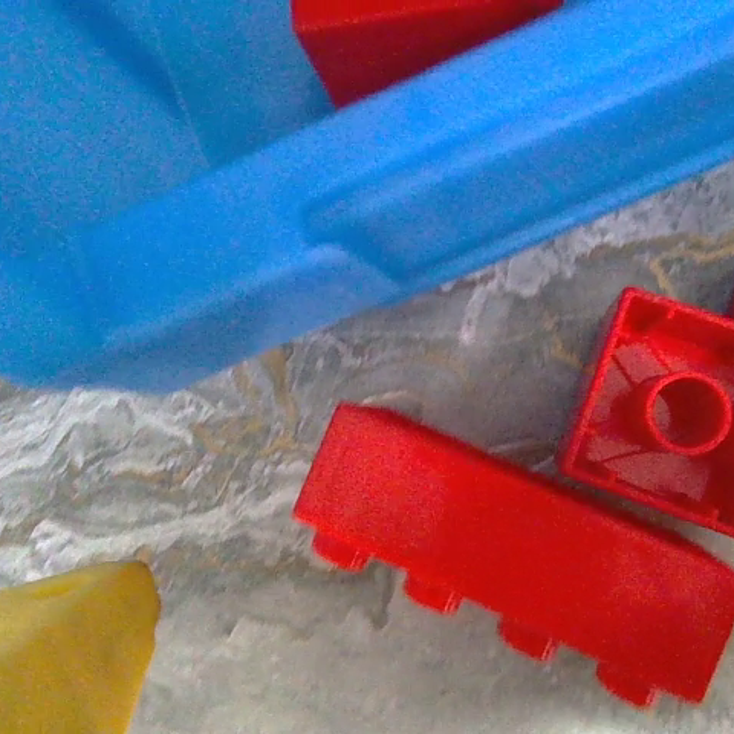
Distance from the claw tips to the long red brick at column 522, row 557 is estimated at 1.5 centimeters.
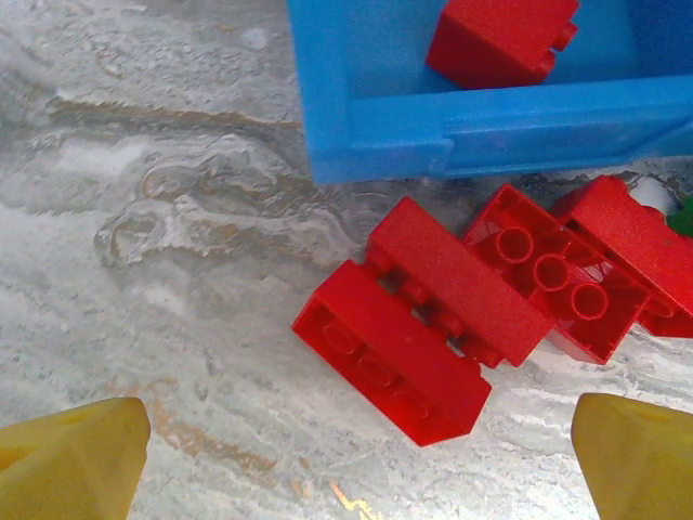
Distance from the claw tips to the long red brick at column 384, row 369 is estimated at 4.2 centimeters.
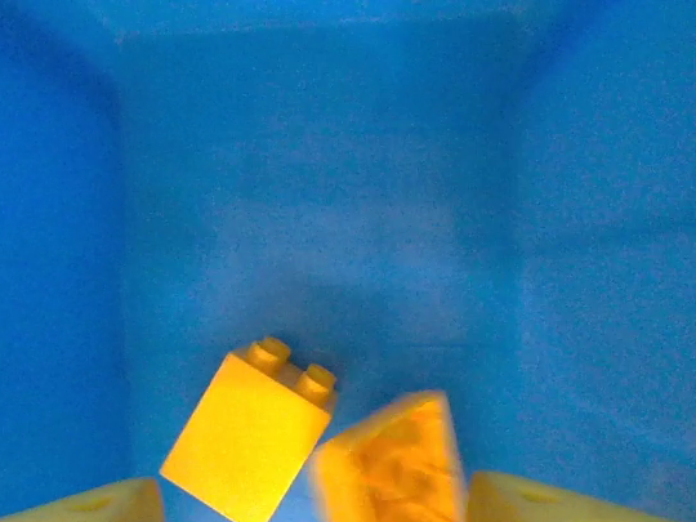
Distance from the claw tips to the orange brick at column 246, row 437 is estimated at 4.0 centimeters.
